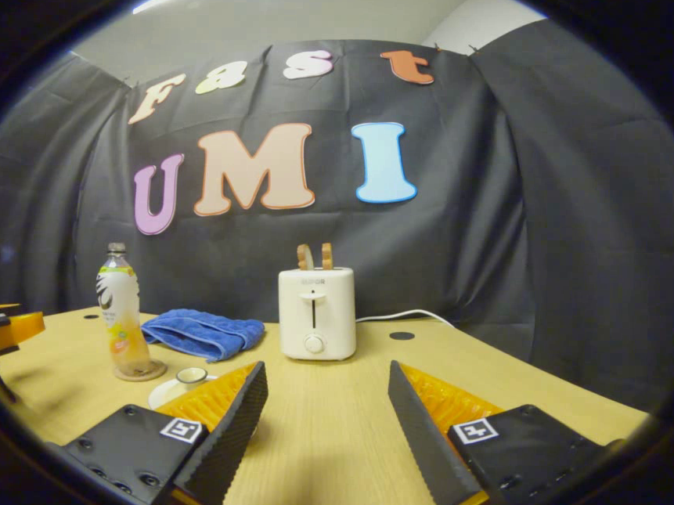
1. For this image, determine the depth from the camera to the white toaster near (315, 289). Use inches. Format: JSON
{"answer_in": 16.8}
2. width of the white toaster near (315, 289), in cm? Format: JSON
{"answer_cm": 13.7}
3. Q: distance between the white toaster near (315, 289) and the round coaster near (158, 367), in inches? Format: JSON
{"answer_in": 13.1}
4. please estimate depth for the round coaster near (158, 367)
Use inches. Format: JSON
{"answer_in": 12.9}
